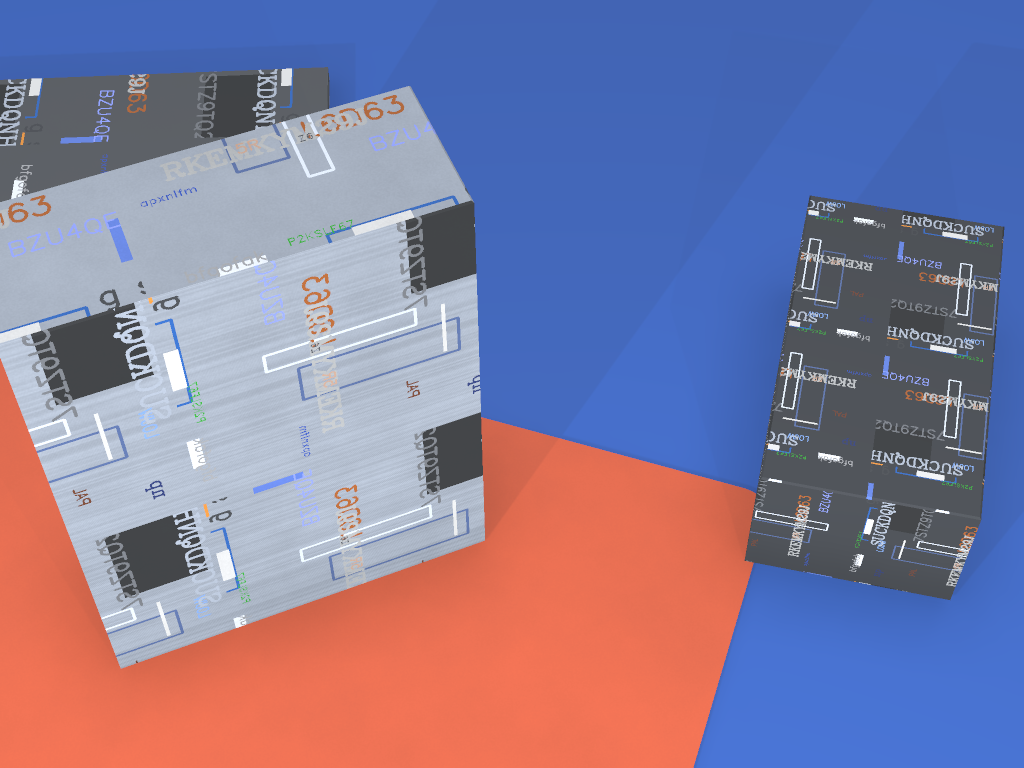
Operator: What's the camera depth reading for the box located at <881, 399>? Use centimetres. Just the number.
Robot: 73.7
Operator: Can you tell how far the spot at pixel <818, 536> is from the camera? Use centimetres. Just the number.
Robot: 73.6
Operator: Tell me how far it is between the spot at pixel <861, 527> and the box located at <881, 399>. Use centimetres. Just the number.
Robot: 5.6
